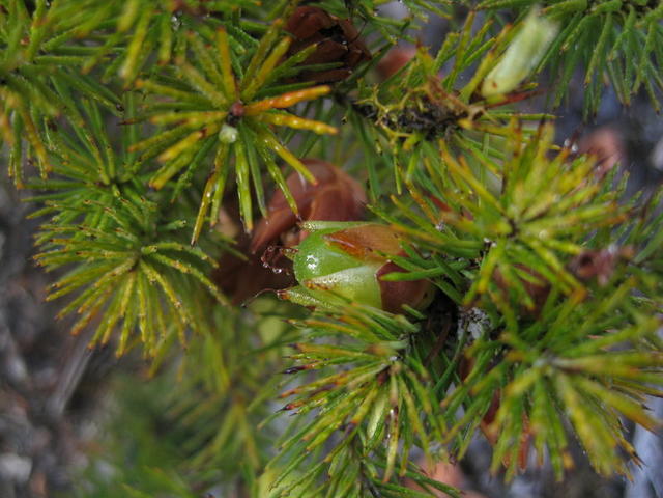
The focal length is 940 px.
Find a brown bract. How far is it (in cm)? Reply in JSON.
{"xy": [310, 204], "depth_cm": 9.1}
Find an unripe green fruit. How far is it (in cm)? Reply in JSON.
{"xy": [353, 269], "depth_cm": 7.7}
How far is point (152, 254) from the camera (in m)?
0.09
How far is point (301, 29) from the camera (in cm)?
8.2
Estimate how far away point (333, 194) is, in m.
0.09
